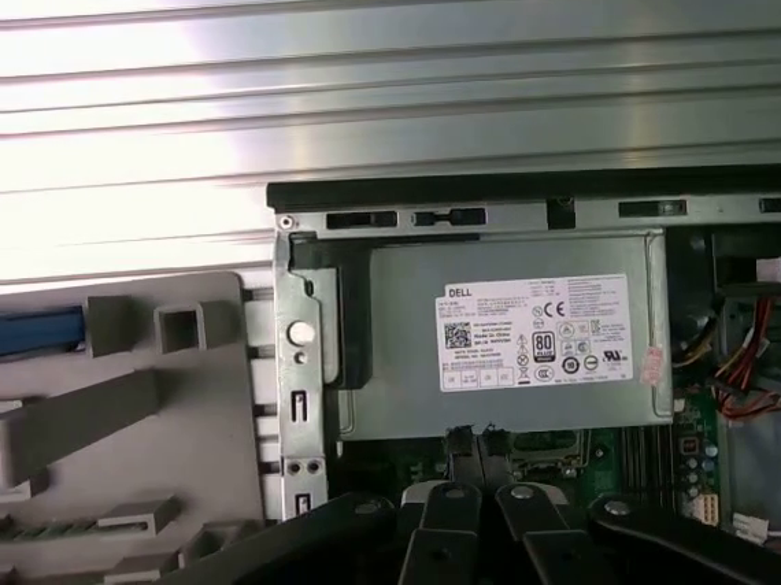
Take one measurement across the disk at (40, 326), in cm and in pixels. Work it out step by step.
True size ≈ 2.1 cm
Endpoints: (39, 313), (44, 351)
Size in the image = √((44 - 39)² + (351 - 313)²) = 38 px
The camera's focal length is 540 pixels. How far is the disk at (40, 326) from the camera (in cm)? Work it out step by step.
Depth = focal length × true size / size in the image = 540 × 2.1 / 38 = 29.8 cm
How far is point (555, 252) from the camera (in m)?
0.215
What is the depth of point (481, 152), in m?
0.375
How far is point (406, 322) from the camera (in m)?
0.214
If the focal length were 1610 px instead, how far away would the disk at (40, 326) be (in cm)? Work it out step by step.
Depth = focal length × true size / size in the image = 1610 × 2.1 / 38 = 89.0 cm
